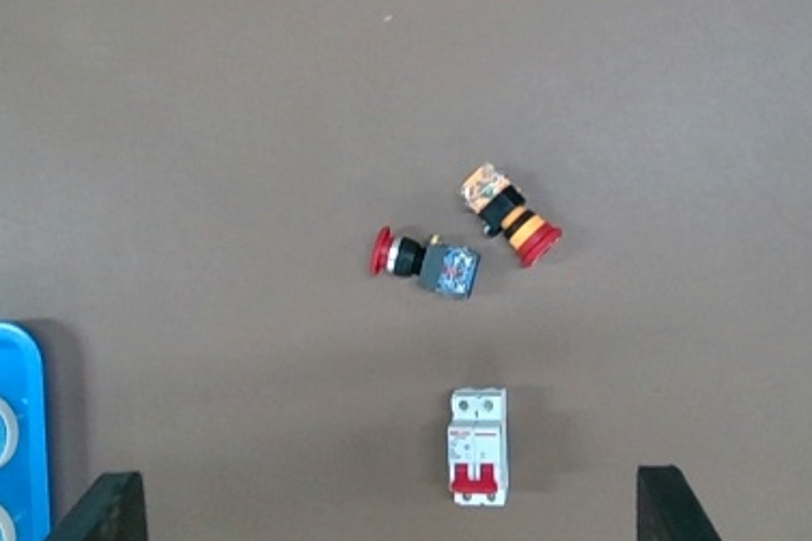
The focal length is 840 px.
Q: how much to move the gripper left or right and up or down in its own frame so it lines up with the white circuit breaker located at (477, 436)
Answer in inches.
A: 1.4 right and 6.3 down
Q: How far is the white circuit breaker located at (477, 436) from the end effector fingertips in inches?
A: 16.5
